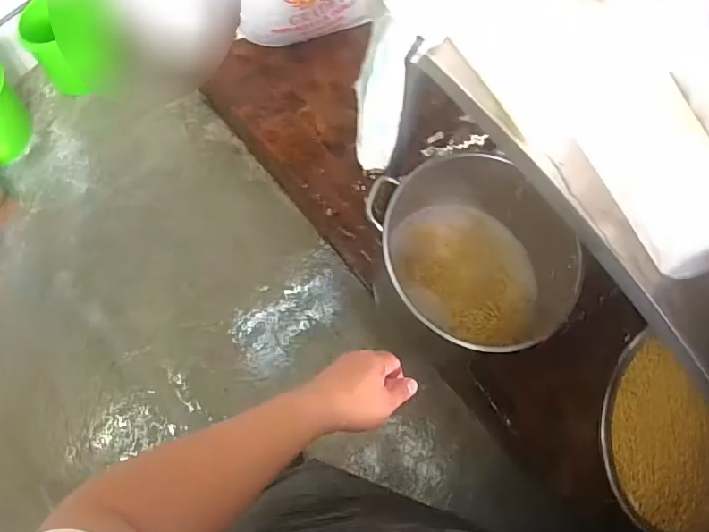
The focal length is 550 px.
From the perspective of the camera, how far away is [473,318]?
4.230 feet

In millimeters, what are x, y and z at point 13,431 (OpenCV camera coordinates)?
(-992, 458, 1319)

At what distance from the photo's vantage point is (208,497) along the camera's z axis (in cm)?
37.1

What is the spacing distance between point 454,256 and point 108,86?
4.030ft

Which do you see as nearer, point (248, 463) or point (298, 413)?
point (248, 463)

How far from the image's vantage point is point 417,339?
142.1cm

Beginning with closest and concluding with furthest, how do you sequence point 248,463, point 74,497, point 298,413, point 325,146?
point 74,497 < point 248,463 < point 298,413 < point 325,146

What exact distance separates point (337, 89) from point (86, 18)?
0.859m

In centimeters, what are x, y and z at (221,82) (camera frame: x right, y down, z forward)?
(-40.8, -56.8, 160.0)

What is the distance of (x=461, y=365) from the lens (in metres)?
1.368

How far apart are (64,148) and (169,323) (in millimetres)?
689

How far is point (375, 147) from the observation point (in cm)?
103.5

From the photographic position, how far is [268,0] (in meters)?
1.376

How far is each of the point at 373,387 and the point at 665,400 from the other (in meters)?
0.914

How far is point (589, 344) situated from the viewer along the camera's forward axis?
1198 mm

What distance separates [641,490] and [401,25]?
42.78 inches

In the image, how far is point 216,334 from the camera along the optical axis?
4.844 feet

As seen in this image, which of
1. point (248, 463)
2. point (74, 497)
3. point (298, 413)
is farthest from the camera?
point (298, 413)

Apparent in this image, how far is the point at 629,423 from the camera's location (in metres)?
1.105

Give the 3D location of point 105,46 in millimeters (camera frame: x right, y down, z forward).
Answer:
(-794, -716, 1540)

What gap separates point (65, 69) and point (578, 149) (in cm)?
161.1

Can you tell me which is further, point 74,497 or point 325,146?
point 325,146
